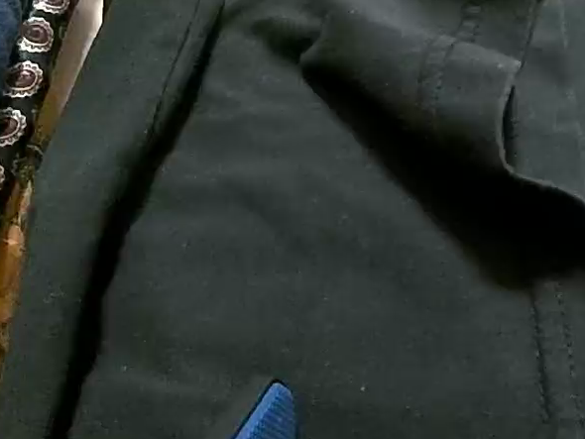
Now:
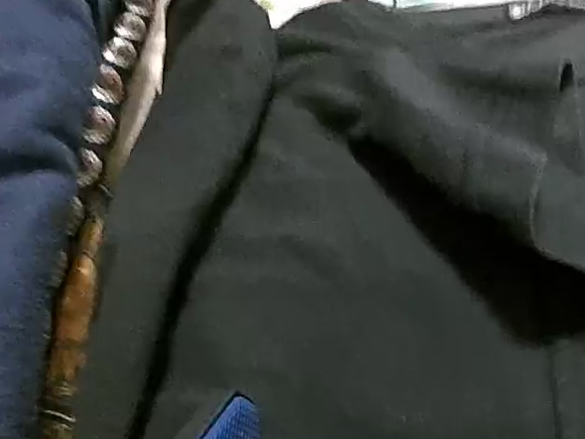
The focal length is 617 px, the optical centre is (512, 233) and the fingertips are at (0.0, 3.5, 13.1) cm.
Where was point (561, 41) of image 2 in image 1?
out of view
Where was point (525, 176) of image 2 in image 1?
[492, 90]
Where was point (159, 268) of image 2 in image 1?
[82, 229]
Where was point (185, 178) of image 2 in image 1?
[113, 125]
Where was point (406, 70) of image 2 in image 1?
out of view
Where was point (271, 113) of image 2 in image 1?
[216, 46]
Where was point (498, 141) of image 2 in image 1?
[461, 52]
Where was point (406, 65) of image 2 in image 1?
out of view
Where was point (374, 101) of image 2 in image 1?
[327, 21]
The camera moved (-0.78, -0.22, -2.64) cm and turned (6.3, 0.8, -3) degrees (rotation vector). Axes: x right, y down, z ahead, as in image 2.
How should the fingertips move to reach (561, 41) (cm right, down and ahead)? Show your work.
Match in image 1: out of view, so can't triangulate
Depth by eye ≈ 25.4 cm
Right of the camera ≈ 2.1 cm
Down from the camera ≈ -8.2 cm
Offset = (right, down, depth) - fingertips = (2.1, -8.2, 25.4) - (0.0, 3.5, 13.1) = (2.1, -11.7, 12.3) cm
Would the fingertips close on that exact spot? no
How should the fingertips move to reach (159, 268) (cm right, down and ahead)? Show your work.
Match in image 1: (82, 229)
Lens distortion: too large to triangulate
Depth by eye ≈ 13.8 cm
Right of the camera ≈ -9.0 cm
Down from the camera ≈ 0.9 cm
Offset = (right, down, depth) - fingertips = (-9.0, 0.9, 13.8) - (0.0, 3.5, 13.1) = (-9.0, -2.6, 0.7) cm
Would the fingertips close on that exact spot? no
